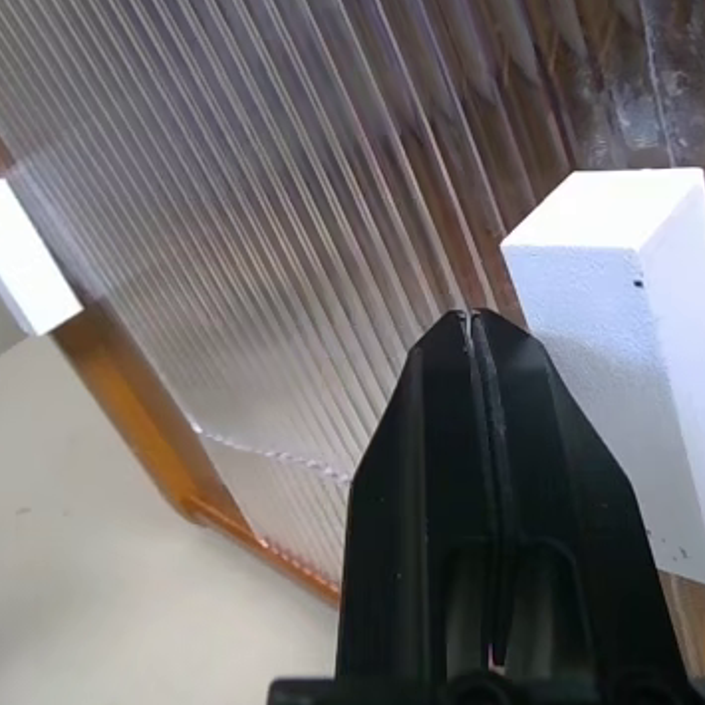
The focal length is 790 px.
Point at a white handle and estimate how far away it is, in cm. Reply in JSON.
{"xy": [656, 356], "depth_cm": 9.2}
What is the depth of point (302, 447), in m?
0.233
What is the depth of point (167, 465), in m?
0.390
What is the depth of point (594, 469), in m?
0.076
